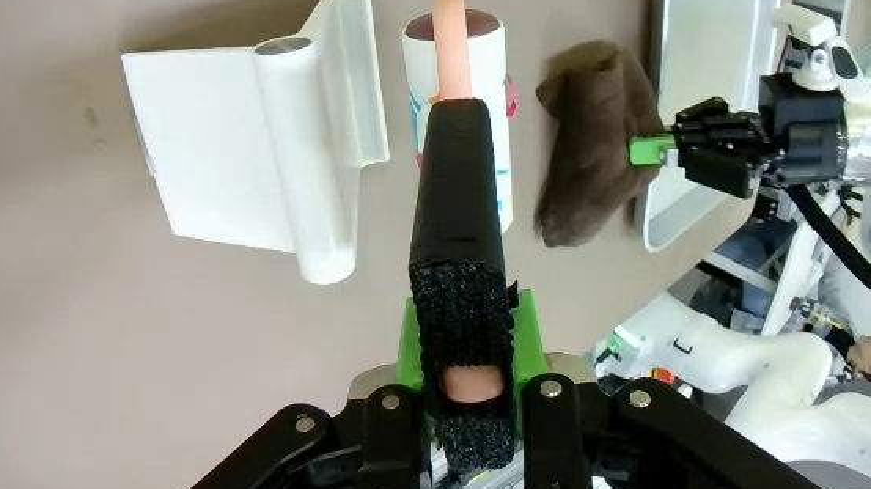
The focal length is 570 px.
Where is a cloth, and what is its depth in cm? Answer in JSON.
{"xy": [598, 95], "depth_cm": 42.2}
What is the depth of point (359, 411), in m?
0.108
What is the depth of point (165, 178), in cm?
26.5
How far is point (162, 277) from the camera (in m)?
0.289
